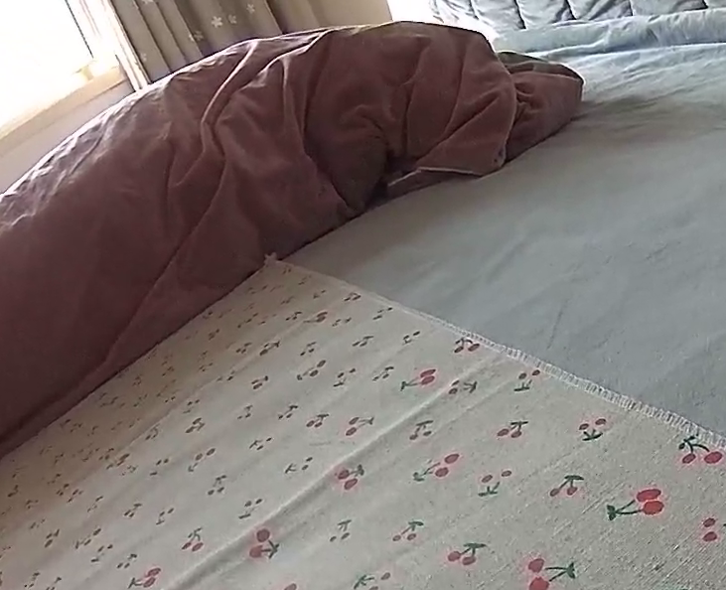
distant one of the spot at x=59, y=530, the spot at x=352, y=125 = The spot at x=352, y=125
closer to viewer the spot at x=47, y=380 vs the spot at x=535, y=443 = The spot at x=535, y=443
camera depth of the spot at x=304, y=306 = 482 mm
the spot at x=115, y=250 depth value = 597 mm
